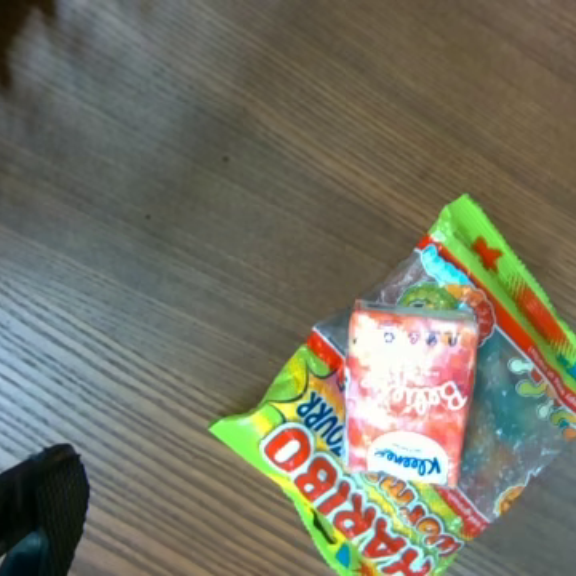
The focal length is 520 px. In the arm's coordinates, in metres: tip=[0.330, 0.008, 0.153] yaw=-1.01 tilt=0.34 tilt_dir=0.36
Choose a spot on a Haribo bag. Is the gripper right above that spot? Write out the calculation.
Haribo bag: at (389, 527)
Spot straight below the gripper: (321, 314)
Error right in the image ≈ 0.033 m
Error up in the image ≈ -0.098 m
Image right, in the arm's axes = (cos(yaw), sin(yaw)) = (cos(-1.01), sin(-1.01)) = (0.532, -0.847)
Image up, in the arm's axes = (-sin(yaw), cos(yaw)) = (0.847, 0.532)
Move = error right × image right + error up × image up = 0.033 × (0.532, -0.847) + (-0.098) × (0.847, 0.532) = (-0.065, -0.080) m
Goal = tip + move = (0.330, 0.008) + (-0.065, -0.080) = (0.265, -0.072) m
Length of the move = √((-0.065)² + (-0.080)²) = 0.103 m
Lined up (within 0.02 m)? 0.103 ≥ 0.02, so no
